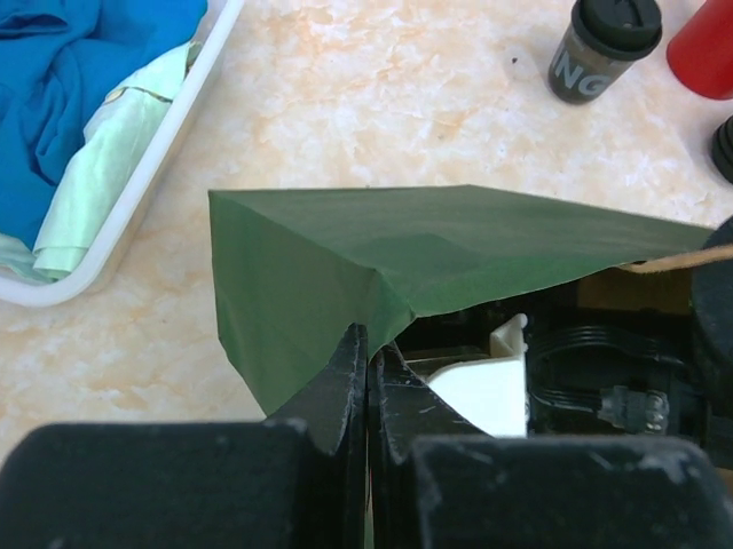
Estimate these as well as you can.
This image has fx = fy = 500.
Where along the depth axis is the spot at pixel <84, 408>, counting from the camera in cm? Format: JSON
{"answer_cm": 39.0}
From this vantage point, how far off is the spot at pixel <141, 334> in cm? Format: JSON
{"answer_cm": 41.5}
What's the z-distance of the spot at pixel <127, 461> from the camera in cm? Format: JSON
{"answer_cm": 3.2}
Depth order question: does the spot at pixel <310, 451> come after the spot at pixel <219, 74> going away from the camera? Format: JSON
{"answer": false}
